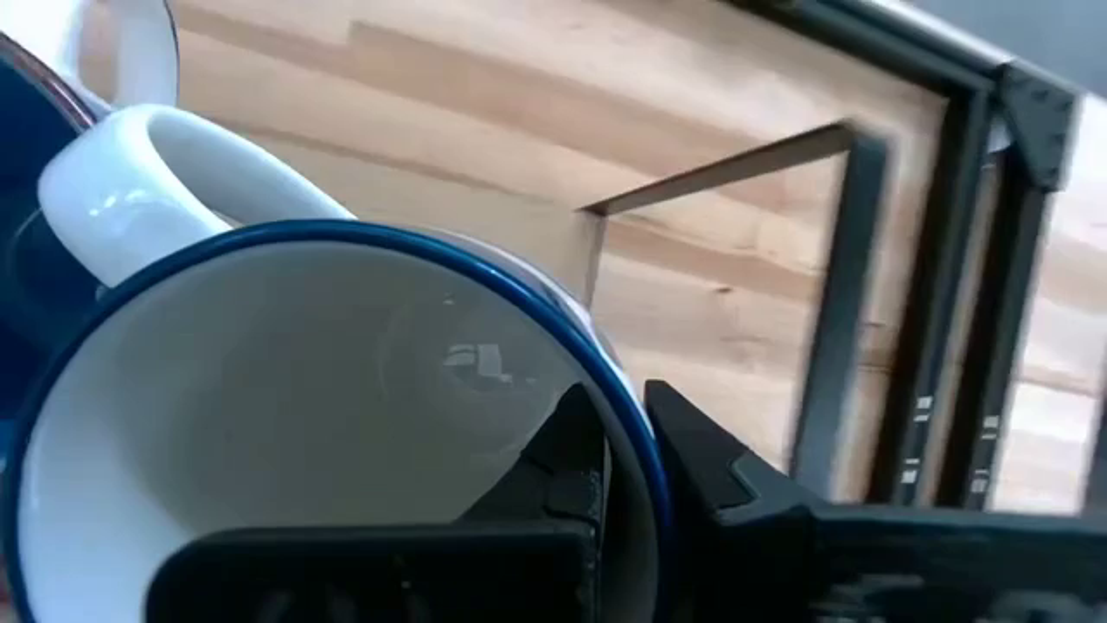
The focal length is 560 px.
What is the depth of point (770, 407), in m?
0.312
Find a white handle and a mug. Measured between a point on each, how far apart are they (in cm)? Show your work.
White handle: pixel (156, 170), depth ≈ 9.7 cm
Mug: pixel (320, 362), depth ≈ 10.8 cm
Offset in the image plane ≈ 4.2 cm
Depth offset = 10.8 - 9.7 = 1.1 cm
Distance = √(offset in the image plane² + depth offset²) = √(4.2² + 1.1²) = 4.3 cm
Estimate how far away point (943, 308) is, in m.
0.324
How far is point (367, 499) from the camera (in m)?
0.118
